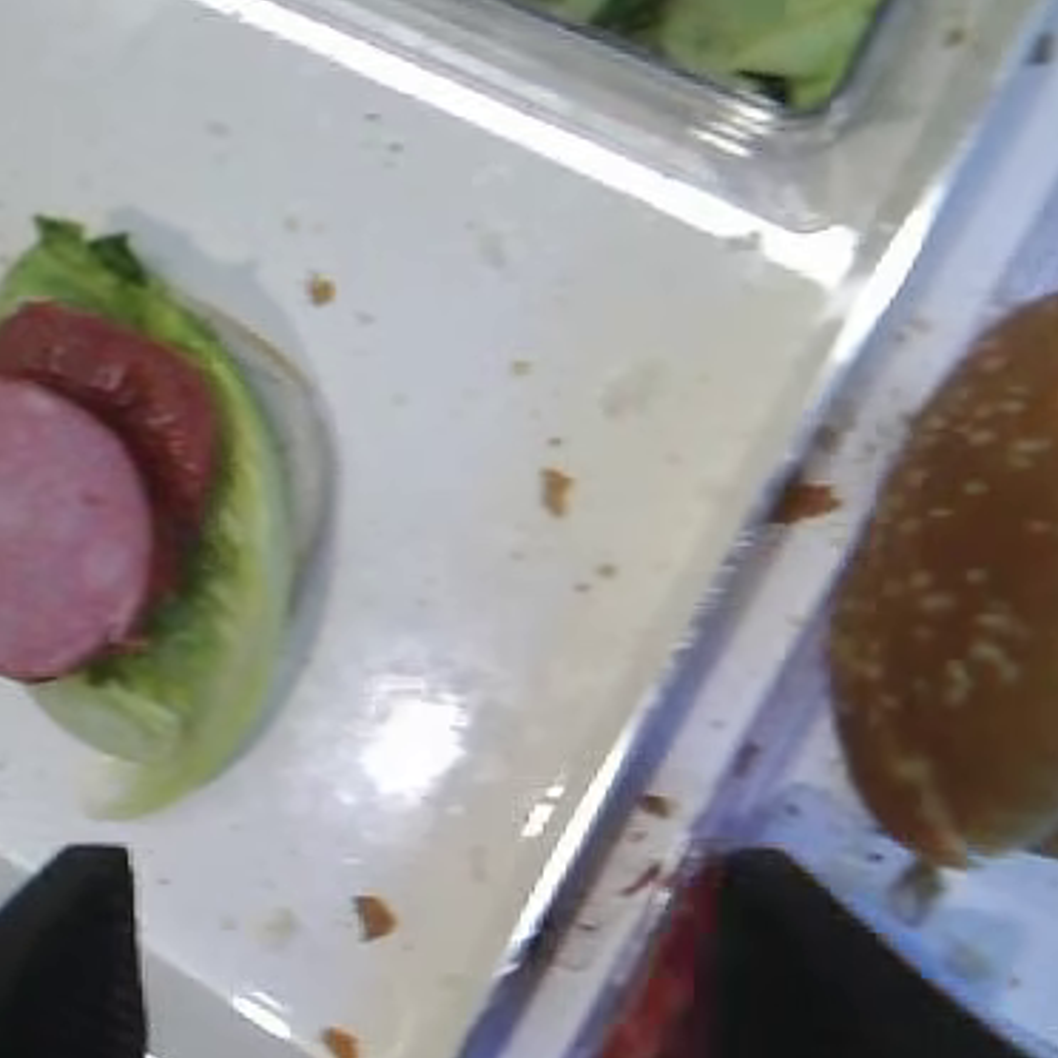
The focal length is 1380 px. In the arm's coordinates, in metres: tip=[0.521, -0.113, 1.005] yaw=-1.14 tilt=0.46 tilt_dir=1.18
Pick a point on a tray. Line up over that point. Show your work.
Tray: pixel (575, 314)
Spot straight below the gripper: (698, 688)
Gap right in the image: about -0.026 m
Gap up in the image: about 0.079 m
Image right, in the arm's axes = (cos(yaw), sin(yaw)) = (cos(-1.14), sin(-1.14)) = (0.418, -0.909)
Image up, in the arm's axes = (-sin(yaw), cos(yaw)) = (0.909, 0.418)
Move = gap right * image right + gap up * image up = -0.026 * (0.418, -0.909) + 0.079 * (0.909, 0.418) = (0.061, 0.057) m
Target = tip + move = (0.521, -0.113) + (0.061, 0.057) = (0.582, -0.056) m
Distance to move = sqrt(0.061^2 + 0.057^2) = 0.083 m
Lined up already (within 0.02 m)? 0.083 >= 0.02, so no
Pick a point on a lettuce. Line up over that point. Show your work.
Lettuce: pixel (172, 706)
Spot straight below the gripper: (698, 688)
Gap right in the image: about -0.112 m
Gap up in the image: about -0.006 m
Image right, in the arm's axes = (cos(yaw), sin(yaw)) = (cos(-1.14), sin(-1.14)) = (0.418, -0.909)
Image up, in the arm's axes = (-sin(yaw), cos(yaw)) = (0.909, 0.418)
Move = gap right * image right + gap up * image up = -0.112 * (0.418, -0.909) + (-0.006) * (0.909, 0.418) = (-0.052, 0.099) m
Target = tip + move = (0.521, -0.113) + (-0.052, 0.099) = (0.469, -0.014) m
Distance to move = sqrt((-0.052)^2 + 0.099^2) = 0.112 m
Lined up already (within 0.02 m)? 0.112 >= 0.02, so no
